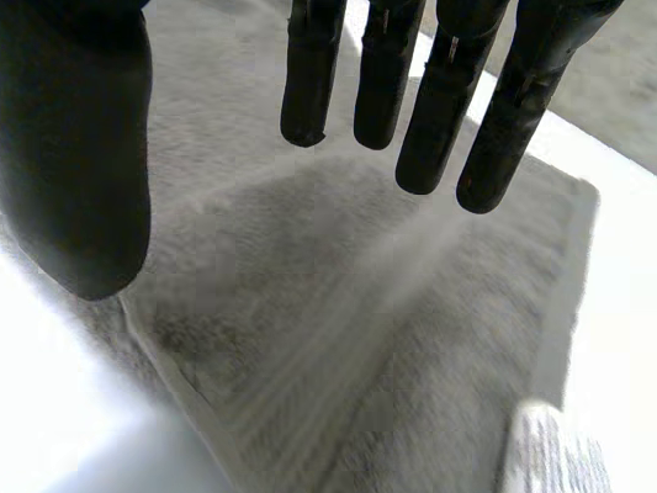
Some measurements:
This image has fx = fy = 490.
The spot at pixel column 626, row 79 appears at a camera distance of 58.9 cm.
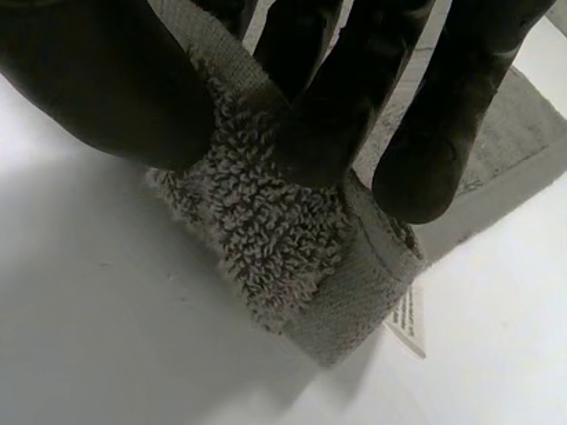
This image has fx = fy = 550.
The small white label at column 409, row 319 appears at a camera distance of 20.5 cm.
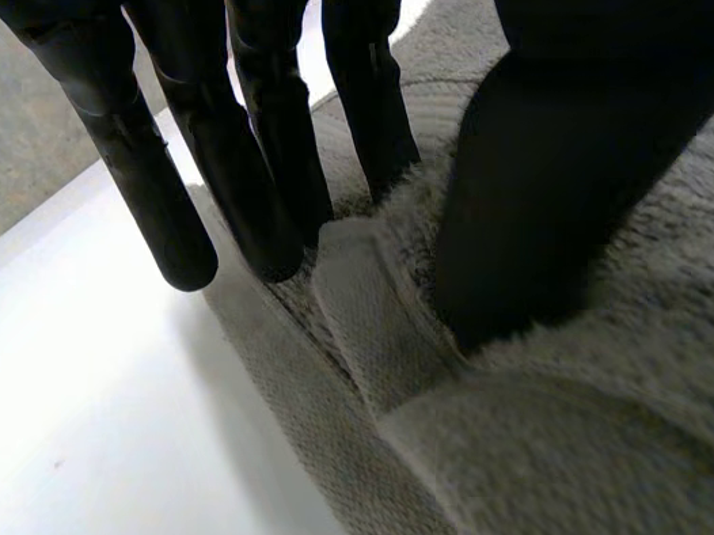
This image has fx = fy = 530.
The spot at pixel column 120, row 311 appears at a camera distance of 20.7 cm.
